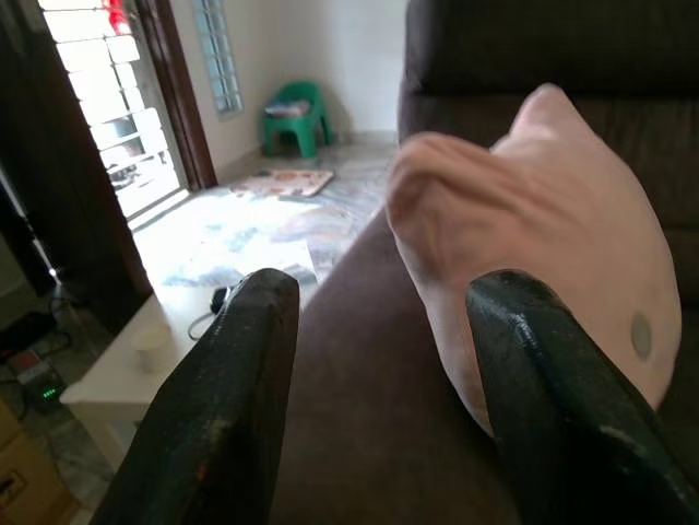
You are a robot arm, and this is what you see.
**Question:** What's the camera depth reading for the pillow at (545, 240) (centimeters)? Round it.
**Answer:** 37 cm.

**Question:** So how far away from us is the spot at pixel (179, 368) in this picture (centimeters)? Round it.
**Answer:** 7 cm.

**Question:** Tell me the distance between the pillow at (545, 240) and the spot at pixel (435, 403). Give it in centimeters. Round it.
**Answer:** 17 cm.

**Question:** The spot at pixel (18, 487) and the spot at pixel (443, 430): which one is nearer to the camera?
**Answer:** The spot at pixel (443, 430).

**Question:** Not the pixel distance, the real one: how far is the spot at pixel (305, 480) from the spot at pixel (524, 152) (centimeters)? Round it.
**Answer:** 35 cm.

**Question:** Depth to the spot at pixel (435, 403), please. Give it in centimeters. Round it.
**Answer:** 40 cm.

**Question:** Let me know the depth of the spot at pixel (139, 444). Give it in centimeters. Round it.
**Answer:** 6 cm.

